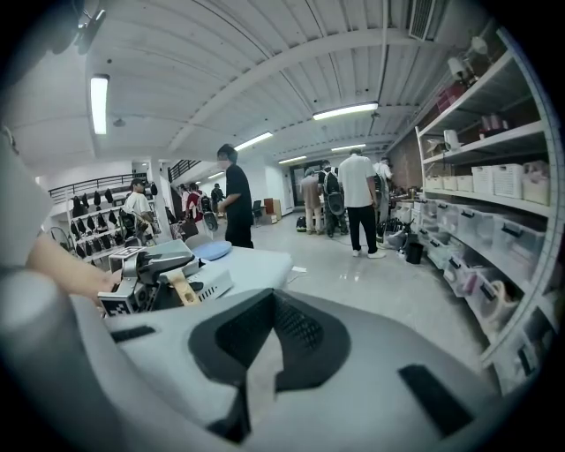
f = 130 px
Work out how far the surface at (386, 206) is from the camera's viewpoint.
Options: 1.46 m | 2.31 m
2.31 m
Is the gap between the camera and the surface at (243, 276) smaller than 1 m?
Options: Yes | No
Yes
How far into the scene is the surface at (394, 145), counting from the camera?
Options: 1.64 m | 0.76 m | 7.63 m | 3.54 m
3.54 m
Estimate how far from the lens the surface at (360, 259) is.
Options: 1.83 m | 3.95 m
1.83 m
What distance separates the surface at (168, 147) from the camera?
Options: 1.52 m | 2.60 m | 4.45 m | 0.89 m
2.60 m
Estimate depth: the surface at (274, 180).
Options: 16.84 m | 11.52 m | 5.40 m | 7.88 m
5.40 m
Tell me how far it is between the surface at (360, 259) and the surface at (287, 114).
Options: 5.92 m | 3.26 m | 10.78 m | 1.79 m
3.26 m
